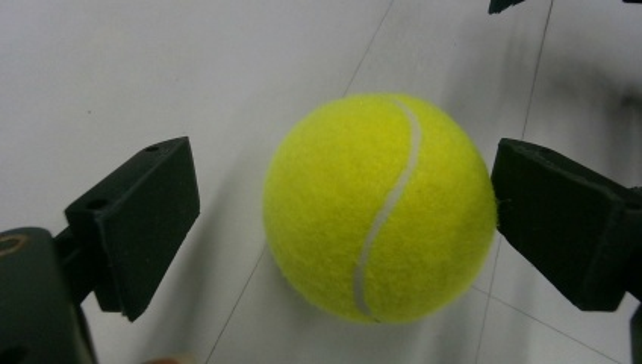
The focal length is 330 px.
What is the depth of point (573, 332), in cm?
14.0
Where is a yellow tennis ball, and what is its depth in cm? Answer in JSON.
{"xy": [380, 210], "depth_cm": 7.0}
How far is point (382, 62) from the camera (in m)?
0.170
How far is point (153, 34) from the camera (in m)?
0.142
